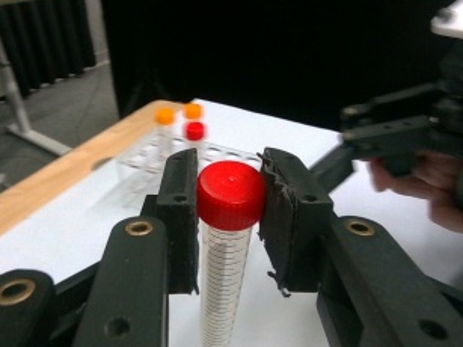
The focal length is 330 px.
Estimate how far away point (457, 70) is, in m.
0.176
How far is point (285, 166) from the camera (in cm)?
8.7
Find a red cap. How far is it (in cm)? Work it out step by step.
Position in the image: (231, 184)
Edges: (231, 162), (231, 230)
Size in the image = 230 - 162 = 68 px
Real size ~ 1.9 cm
Distance = focal length * real size / size in the image = 330 * 1.9 / 68 = 9.2 cm
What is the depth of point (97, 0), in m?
2.525
